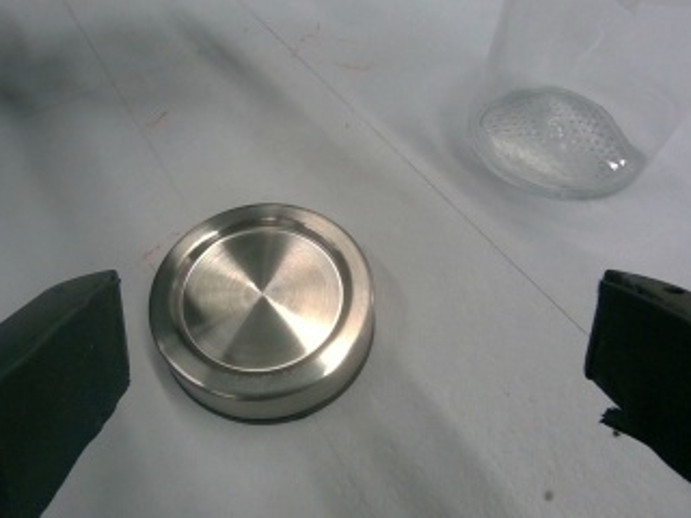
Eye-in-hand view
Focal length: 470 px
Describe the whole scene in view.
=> A round, silver-coloured object with a shiny brushed top sits on a pale surface marked with thin lines and a few reddish scribbles. A clear, see-through item stands near the top right corner. Dark gripper fingers reach in from the left and right edges.
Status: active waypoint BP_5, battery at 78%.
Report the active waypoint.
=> The active waypoint is BP_5.
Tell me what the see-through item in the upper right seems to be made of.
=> It seems to be made of clear plastic or glass.
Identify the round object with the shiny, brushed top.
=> It looks like a metal lid.
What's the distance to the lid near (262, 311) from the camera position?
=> Around 144 millimeters.
